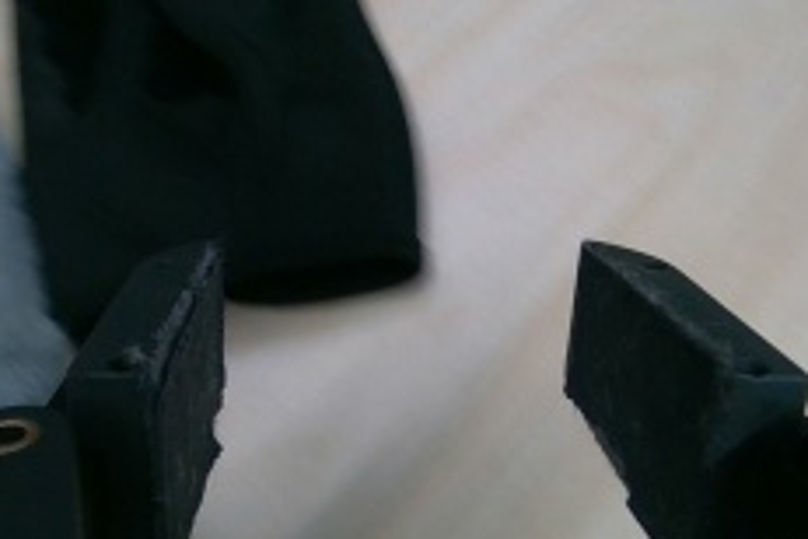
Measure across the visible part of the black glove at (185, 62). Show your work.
Physical size ≈ 8.7 cm
Opposite edges: (24, 89), (369, 33)
Apparent size = √((369 − 24)² + (89 − 33)²) = 350 px
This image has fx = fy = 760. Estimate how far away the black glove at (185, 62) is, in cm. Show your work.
Distance = focal length × physical size ÷ apparent size = 760 × 8.7 ÷ 350 = 18.9 cm
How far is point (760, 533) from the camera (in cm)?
7.3
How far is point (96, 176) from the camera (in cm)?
17.0
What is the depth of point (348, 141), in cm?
17.3
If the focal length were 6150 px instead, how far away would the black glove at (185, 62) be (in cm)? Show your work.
Distance = focal length × physical size ÷ apparent size = 6150 × 8.7 ÷ 350 = 152.9 cm
